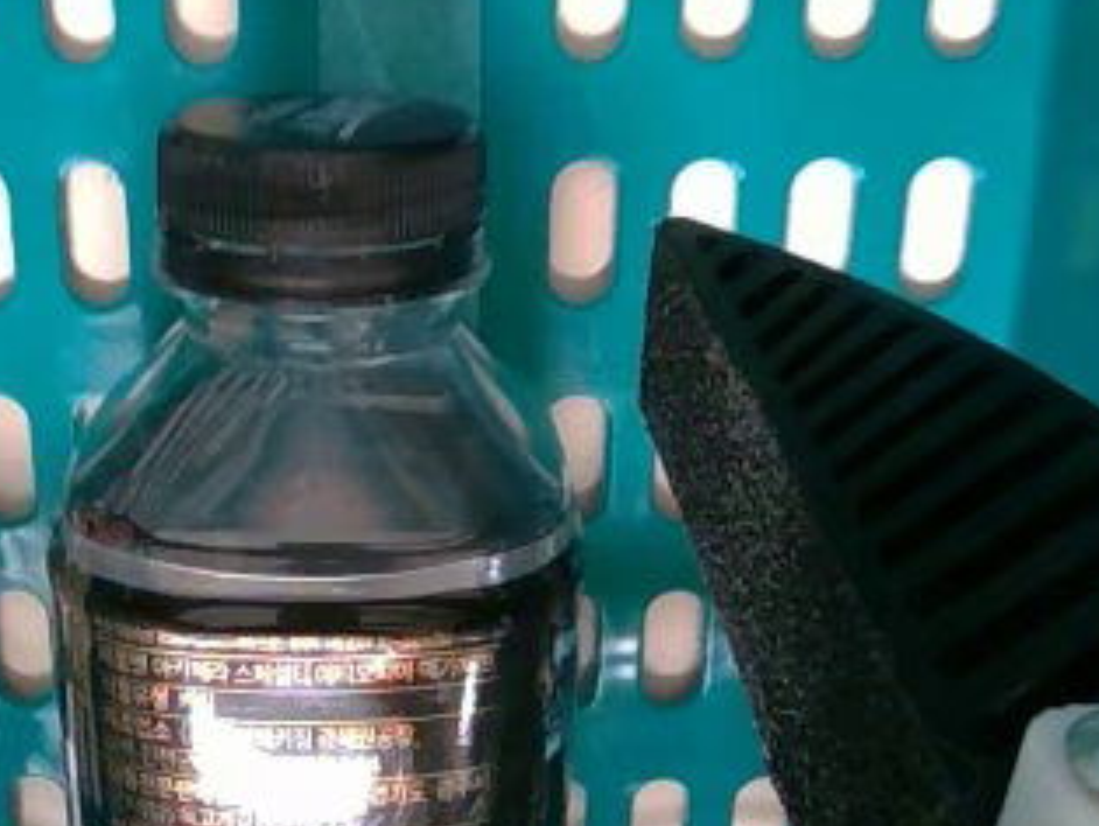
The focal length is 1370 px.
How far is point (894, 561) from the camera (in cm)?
8.9
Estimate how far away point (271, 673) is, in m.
0.153
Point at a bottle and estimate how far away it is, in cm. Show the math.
Pixel: (316, 810)
Edges: (54, 612), (572, 612)
Span in pixels = 572 - 54 = 518 px
Actual span ≈ 6.2 cm
Depth = focal length * actual span / span in pixels = 1370 * 6.2 / 518 = 16.4 cm
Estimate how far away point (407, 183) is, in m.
0.157
